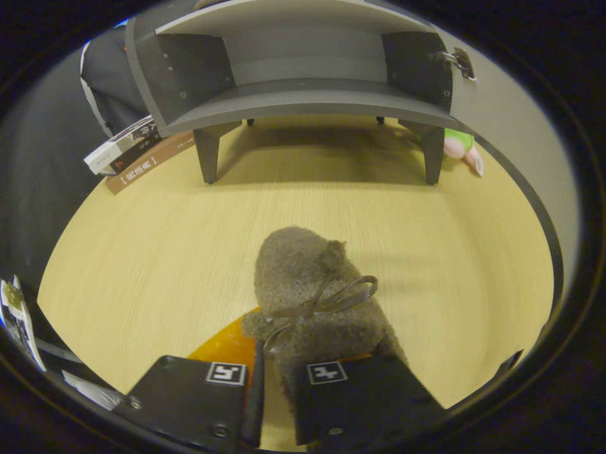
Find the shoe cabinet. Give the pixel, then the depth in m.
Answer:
(300, 101), 0.191 m

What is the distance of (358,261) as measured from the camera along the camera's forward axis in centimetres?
19.4

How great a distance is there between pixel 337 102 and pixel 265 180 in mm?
168

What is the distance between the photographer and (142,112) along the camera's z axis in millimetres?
469

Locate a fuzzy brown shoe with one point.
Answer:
[309, 296]

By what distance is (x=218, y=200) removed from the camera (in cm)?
27.1

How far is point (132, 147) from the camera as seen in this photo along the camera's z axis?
304mm

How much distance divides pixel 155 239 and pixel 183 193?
0.108 meters

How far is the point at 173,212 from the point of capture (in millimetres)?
260

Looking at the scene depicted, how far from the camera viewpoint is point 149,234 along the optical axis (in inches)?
9.11

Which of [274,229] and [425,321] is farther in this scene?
[274,229]

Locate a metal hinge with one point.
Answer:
(457, 62)

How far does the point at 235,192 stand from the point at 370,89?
30.3cm

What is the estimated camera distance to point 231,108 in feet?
0.651

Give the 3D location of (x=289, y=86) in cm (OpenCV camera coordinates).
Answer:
(-1.1, -28.1, 27.0)

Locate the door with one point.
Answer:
(502, 126)

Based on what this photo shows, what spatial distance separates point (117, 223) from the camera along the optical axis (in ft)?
0.829

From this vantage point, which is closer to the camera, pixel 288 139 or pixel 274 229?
pixel 274 229

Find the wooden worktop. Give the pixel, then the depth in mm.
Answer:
(148, 252), 209 mm

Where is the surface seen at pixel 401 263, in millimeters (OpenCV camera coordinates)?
(102, 42, 189)

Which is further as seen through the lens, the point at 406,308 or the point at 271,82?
the point at 271,82

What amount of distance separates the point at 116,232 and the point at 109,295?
5.54 inches
